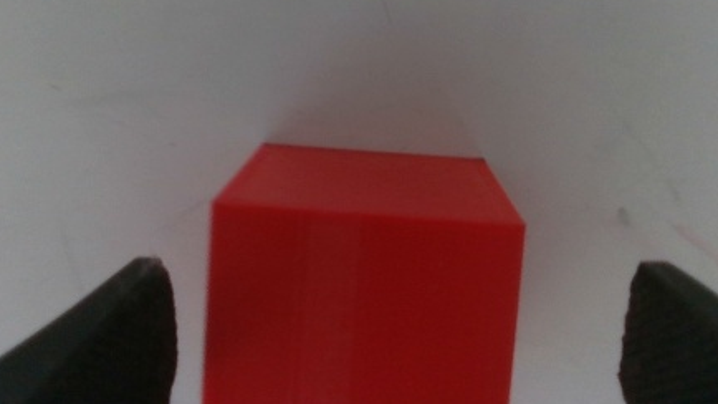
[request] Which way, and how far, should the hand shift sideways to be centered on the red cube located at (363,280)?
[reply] 0.006 meters left
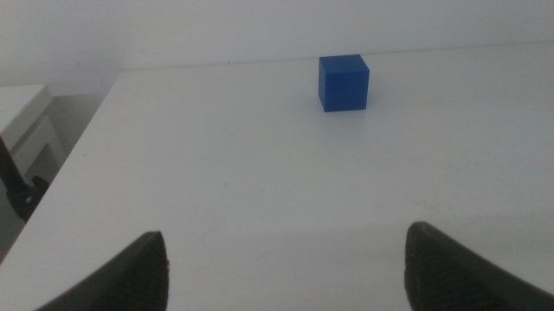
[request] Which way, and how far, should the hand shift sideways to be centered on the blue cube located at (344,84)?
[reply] 0.073 meters right
